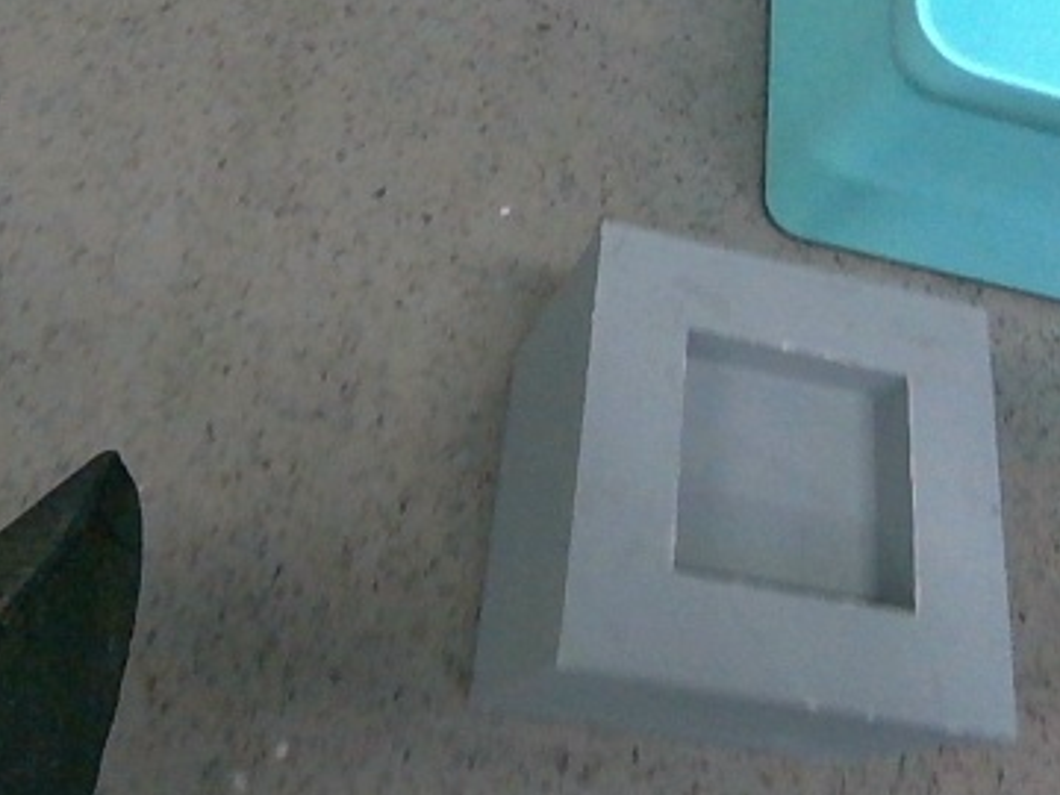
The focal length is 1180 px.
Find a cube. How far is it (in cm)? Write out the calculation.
Pixel: (746, 555)
Edge pixels: (501, 460), (1000, 530)
Span in the image = sqrt((1000 - 501)^2 + (530 - 460)^2) = 504 px
Real span ≈ 11.0 cm
Distance = focal length * real span / span in the image = 1180 * 11.0 / 504 = 25.8 cm
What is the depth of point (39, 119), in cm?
31.3
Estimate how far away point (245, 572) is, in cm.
27.5
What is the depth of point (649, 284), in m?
0.241
